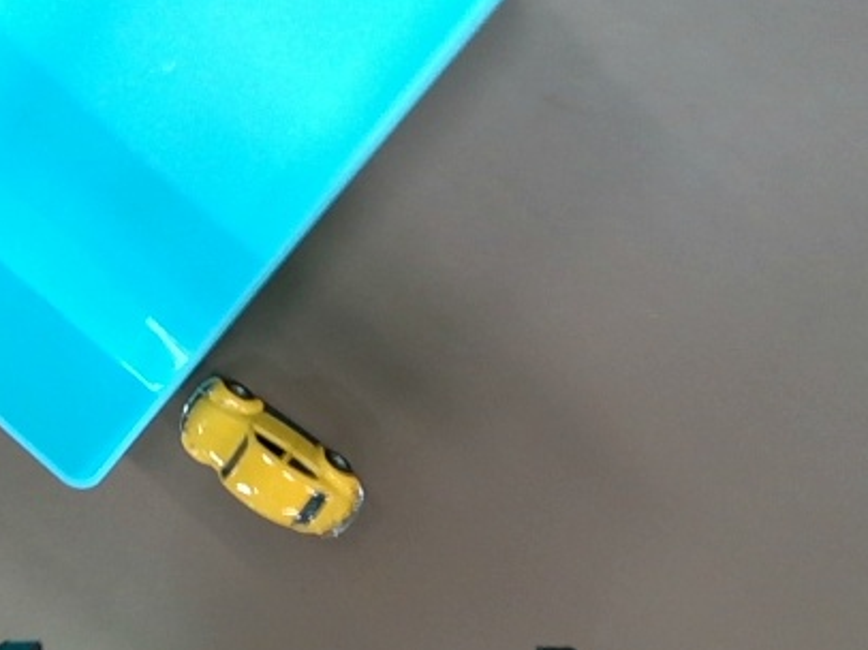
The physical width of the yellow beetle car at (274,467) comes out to 0.048 m.
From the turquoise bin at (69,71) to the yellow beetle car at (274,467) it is 0.236 m.
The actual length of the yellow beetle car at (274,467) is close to 0.113 m.
